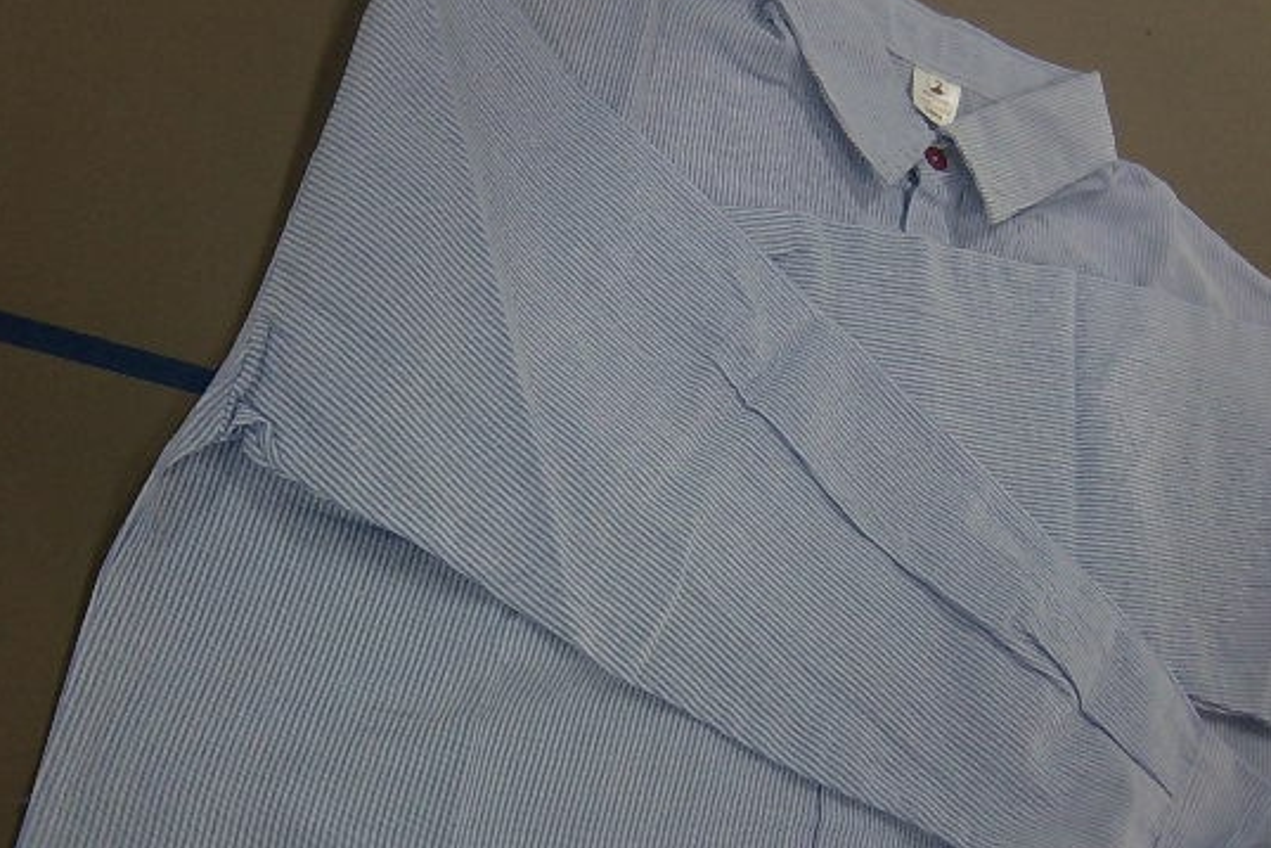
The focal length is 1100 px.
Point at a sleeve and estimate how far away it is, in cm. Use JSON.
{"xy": [512, 349], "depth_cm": 40.6}
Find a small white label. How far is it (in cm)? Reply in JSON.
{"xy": [933, 95], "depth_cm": 50.6}
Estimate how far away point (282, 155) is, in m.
0.40
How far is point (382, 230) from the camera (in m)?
0.40
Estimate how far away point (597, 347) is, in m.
0.42
